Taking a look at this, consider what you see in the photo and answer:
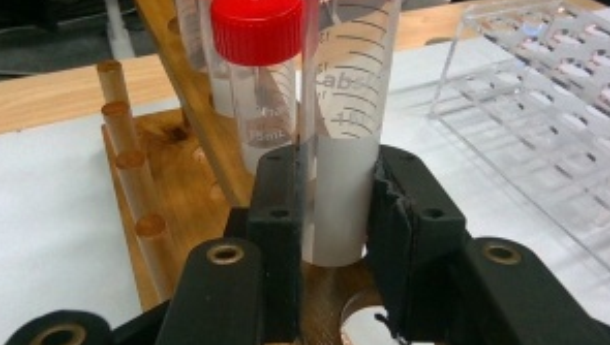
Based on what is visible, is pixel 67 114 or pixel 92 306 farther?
pixel 67 114

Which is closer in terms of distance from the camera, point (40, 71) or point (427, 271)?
point (427, 271)

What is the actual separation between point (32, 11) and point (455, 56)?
56.09 inches

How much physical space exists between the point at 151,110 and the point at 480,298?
0.260 m

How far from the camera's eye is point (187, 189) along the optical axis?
0.708 ft

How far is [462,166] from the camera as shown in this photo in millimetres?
265

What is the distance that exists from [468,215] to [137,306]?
0.167m

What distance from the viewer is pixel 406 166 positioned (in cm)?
8.6

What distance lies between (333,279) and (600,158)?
7.71 inches

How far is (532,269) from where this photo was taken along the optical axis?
0.208 feet

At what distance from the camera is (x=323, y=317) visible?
8.7cm

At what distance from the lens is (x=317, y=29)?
0.069m

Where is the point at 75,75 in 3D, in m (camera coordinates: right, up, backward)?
(-0.178, 0.075, -0.342)

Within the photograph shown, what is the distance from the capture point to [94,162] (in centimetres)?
24.5

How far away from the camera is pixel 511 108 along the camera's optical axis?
27.1 centimetres

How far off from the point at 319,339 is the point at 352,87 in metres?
0.047

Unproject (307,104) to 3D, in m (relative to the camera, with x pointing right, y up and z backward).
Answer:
(0.000, 0.012, -0.077)

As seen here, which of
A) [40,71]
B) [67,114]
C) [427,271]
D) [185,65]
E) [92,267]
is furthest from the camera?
[40,71]

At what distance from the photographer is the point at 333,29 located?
6.8 cm

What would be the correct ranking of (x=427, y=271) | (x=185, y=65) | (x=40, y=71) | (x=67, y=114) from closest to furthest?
(x=427, y=271), (x=185, y=65), (x=67, y=114), (x=40, y=71)

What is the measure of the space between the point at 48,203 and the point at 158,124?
0.068 m

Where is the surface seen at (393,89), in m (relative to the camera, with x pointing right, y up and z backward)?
(0.063, 0.059, -0.321)

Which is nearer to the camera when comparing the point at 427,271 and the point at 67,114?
the point at 427,271
